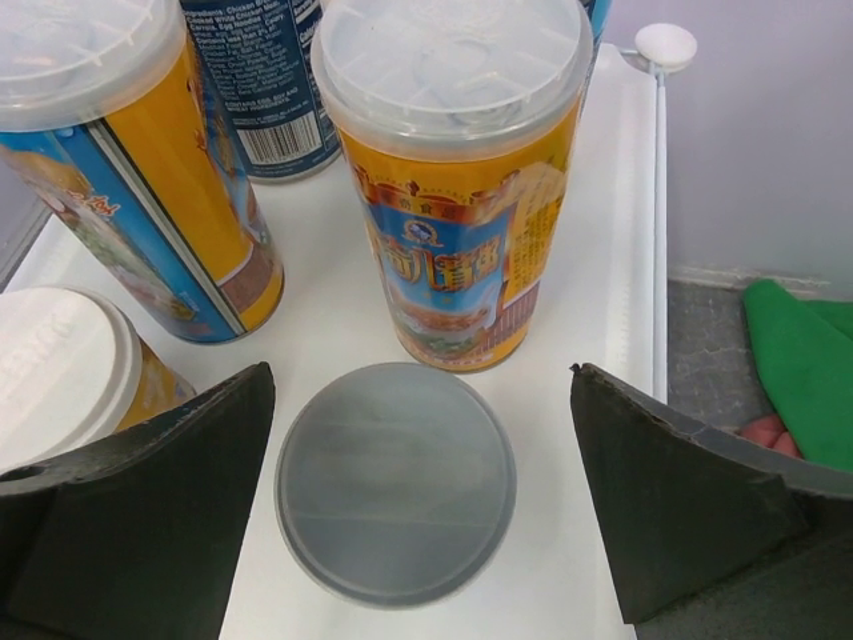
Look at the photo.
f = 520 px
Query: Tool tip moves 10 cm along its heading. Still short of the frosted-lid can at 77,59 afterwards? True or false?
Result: false
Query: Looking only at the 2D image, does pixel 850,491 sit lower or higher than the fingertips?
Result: lower
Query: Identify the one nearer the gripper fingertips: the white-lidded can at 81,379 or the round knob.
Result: white-lidded can
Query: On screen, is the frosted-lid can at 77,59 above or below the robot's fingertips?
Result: above
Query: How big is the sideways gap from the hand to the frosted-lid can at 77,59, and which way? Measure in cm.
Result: 8.6 to the left
